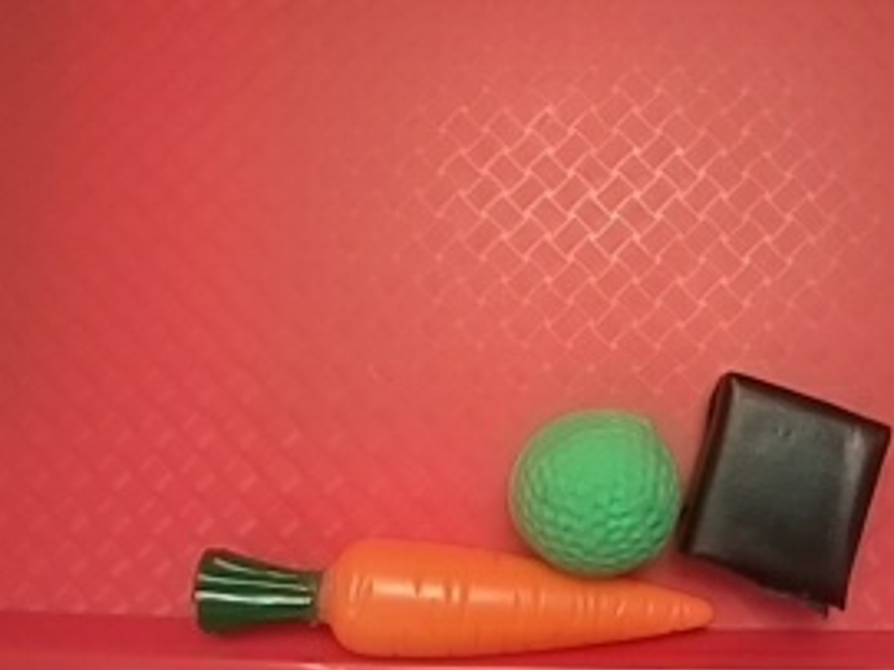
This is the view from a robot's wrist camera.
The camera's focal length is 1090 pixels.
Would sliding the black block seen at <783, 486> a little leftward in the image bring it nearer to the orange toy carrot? yes
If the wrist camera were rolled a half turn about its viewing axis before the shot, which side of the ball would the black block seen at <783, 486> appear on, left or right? left
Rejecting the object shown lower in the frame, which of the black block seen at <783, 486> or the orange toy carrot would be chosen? the black block
